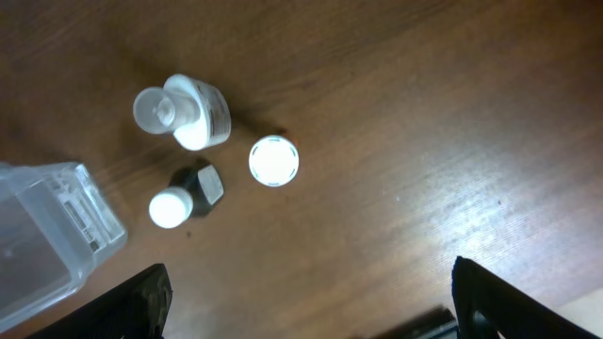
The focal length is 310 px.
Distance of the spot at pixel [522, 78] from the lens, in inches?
From the viewpoint of this photo, the spot at pixel [522, 78] is 12.8 inches away.
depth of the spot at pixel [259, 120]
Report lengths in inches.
In camera coordinates, the spot at pixel [259, 120] has a depth of 13.3 inches.
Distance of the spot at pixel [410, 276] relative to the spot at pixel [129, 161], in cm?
The real-world distance between the spot at pixel [129, 161] and the spot at pixel [410, 276] is approximately 35.7 centimetres.
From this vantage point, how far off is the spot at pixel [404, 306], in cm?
The distance between the lens and the spot at pixel [404, 306] is 37.5 centimetres.
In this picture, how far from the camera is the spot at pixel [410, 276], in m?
Seen from the camera, the spot at pixel [410, 276] lies at a depth of 0.368 metres.
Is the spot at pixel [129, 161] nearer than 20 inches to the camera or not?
Yep.
